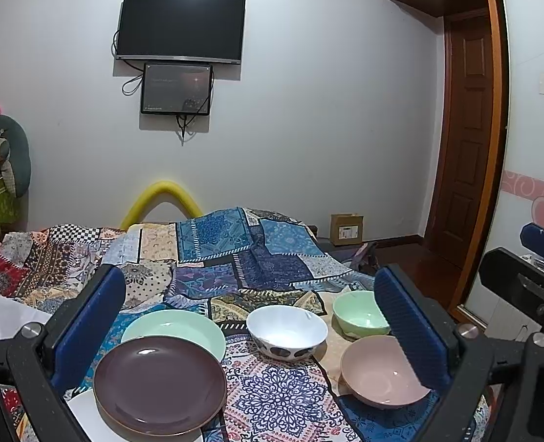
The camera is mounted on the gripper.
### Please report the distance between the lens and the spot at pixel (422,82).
198cm

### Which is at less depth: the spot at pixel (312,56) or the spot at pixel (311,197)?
The spot at pixel (312,56)

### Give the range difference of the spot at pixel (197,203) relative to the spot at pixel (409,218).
-62cm

